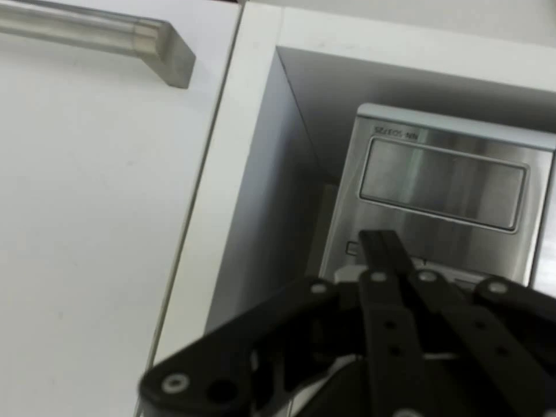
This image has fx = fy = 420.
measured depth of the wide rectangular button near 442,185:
18.5 cm
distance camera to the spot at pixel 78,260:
19.9 cm
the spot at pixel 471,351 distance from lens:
8.7 cm
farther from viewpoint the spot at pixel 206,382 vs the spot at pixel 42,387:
The spot at pixel 42,387
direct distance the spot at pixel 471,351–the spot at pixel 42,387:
18.9 cm
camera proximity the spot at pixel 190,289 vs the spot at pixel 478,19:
The spot at pixel 190,289
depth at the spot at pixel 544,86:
17.3 cm
